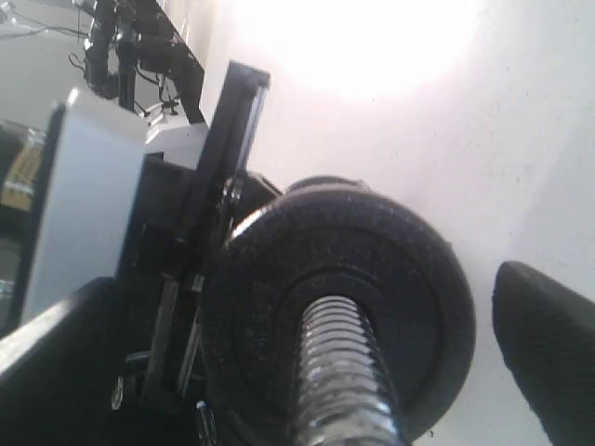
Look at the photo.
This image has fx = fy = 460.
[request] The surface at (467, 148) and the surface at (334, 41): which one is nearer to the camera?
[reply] The surface at (467, 148)
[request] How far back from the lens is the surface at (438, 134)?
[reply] 0.296 meters
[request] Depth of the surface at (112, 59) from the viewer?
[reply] 1.269 meters
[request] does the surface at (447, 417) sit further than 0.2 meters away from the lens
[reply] Yes
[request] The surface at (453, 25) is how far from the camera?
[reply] 0.298 meters
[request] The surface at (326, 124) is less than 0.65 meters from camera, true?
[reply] Yes
